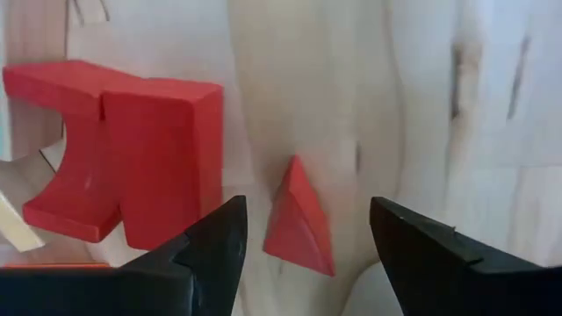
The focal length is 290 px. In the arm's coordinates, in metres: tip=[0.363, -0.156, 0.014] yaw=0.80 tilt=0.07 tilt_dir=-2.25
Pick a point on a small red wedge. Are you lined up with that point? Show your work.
Small red wedge: pixel (299, 219)
Going straight down, the gripper lands at: (312, 200)
Offset right in the image: about -0.004 m
Offset up in the image: about -0.004 m
Image right, in the arm's axes = (cos(yaw), sin(yaw)) = (cos(0.80), sin(0.80)) = (0.697, 0.717)
Image up, in the arm's axes = (-sin(yaw), cos(yaw)) = (-0.717, 0.697)
Move = offset right * image right + offset up * image up = -0.004 * (0.697, 0.717) + (-0.004) * (-0.717, 0.697) = (0.000, -0.006) m
New position = tip + move = (0.363, -0.156) + (0.000, -0.006) = (0.363, -0.162) m
Length of the move = sqrt(0.000^2 + (-0.006)^2) = 0.006 m
Lined up (within 0.02 m)? 0.006 < 0.02, so yes
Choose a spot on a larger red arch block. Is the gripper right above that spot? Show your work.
Larger red arch block: pixel (123, 154)
Going straight down, the gripper lands at: (312, 200)
Offset right in the image: about -0.063 m
Offset up in the image: about 0.025 m
Image right, in the arm's axes = (cos(yaw), sin(yaw)) = (cos(0.80), sin(0.80)) = (0.697, 0.717)
Image up, in the arm's axes = (-sin(yaw), cos(yaw)) = (-0.717, 0.697)
Move = offset right * image right + offset up * image up = -0.063 * (0.697, 0.717) + 0.025 * (-0.717, 0.697) = (-0.062, -0.028) m
New position = tip + move = (0.363, -0.156) + (-0.062, -0.028) = (0.301, -0.184) m
Length of the move = sqrt((-0.062)^2 + (-0.028)^2) = 0.068 m
Lined up (within 0.02 m)? 0.068 >= 0.02, so no
